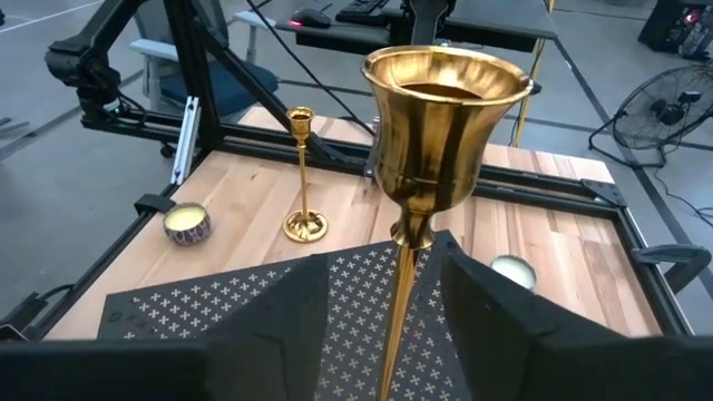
In the camera image, if the gripper moves a little to the right, is it moving toward or away from the white tealight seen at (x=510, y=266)?
[a] away from
[b] toward

b

In standard image coordinates, is the x value of the white tealight greater than half the image width?
[a] yes
[b] no

a

